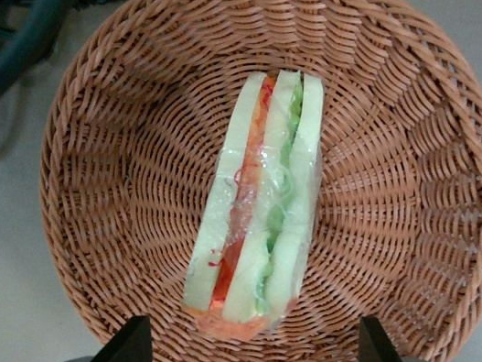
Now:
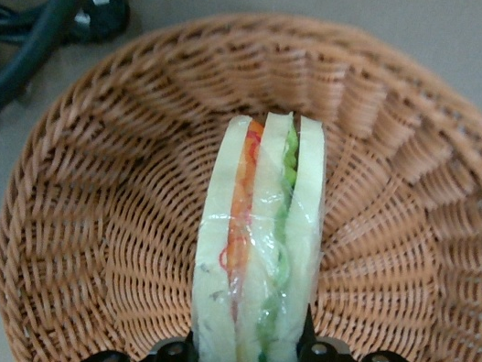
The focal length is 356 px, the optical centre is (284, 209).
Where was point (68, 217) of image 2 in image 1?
[96, 155]
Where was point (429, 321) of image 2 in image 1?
[413, 232]
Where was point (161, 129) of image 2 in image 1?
[172, 73]
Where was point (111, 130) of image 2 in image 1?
[130, 73]
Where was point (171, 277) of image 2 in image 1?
[187, 205]
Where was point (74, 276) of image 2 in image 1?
[104, 208]
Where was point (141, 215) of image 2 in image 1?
[158, 152]
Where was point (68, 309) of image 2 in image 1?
[100, 237]
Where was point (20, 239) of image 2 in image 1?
[59, 171]
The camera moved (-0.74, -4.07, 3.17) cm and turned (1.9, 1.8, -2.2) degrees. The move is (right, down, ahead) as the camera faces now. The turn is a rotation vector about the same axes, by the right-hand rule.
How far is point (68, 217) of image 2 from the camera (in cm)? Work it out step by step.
Match in image 1: (96, 155)
Lens distortion: small
With the camera's turn undone = (96, 155) rotated by (-1.9, -1.8, 2.2) degrees = (84, 159)
Parallax in y = 159 − 217 = -58 px
Pixels from centre = 159 − 209 = -50 px
Depth = (focal length × move down − pixels from centre × move ahead) ÷ parallax = (356 × (-4.07) − (-50) × 3.17) ÷ (-58) = (-1448.92 − (-158.5)) ÷ (-58) = -1290.42 ÷ (-58) = 22.2 cm
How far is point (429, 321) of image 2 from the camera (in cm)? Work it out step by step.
Match in image 1: (413, 232)
Lens distortion: small
With the camera's turn undone = (413, 232) rotated by (-1.9, -1.8, 2.2) degrees = (400, 248)
Parallax in y = 248 − 321 = -73 px
Pixels from centre = 248 − 209 = 39 px
Depth = (focal length × move down − pixels from centre × move ahead) ÷ parallax = (356 × (-4.07) − 39 × 3.17) ÷ (-73) = (-1448.92 − 123.63) ÷ (-73) = -1572.55 ÷ (-73) = 21.5 cm
